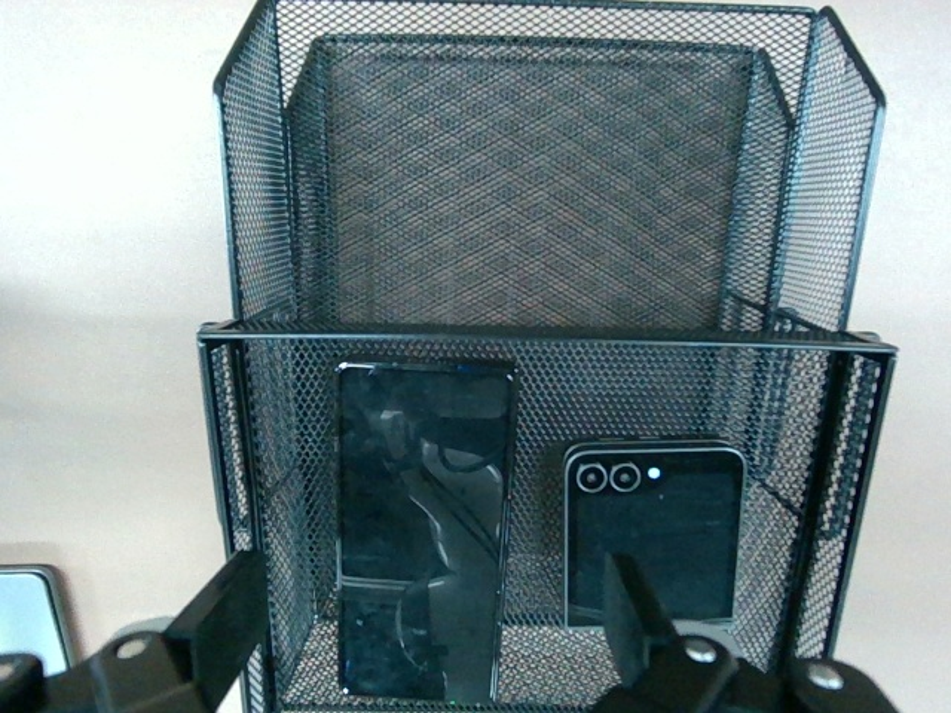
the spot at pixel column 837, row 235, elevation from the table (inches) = 4.4
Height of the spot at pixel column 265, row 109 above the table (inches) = 3.5
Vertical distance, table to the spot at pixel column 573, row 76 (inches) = 0.0
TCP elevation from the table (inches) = 8.1
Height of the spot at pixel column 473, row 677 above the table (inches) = 5.2
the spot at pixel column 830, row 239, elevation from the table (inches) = 4.3
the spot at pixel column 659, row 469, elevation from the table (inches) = 5.5
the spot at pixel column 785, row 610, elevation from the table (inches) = 5.0
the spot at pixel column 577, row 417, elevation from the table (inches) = 4.7
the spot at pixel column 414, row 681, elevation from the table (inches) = 5.2
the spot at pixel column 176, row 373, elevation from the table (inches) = 0.0
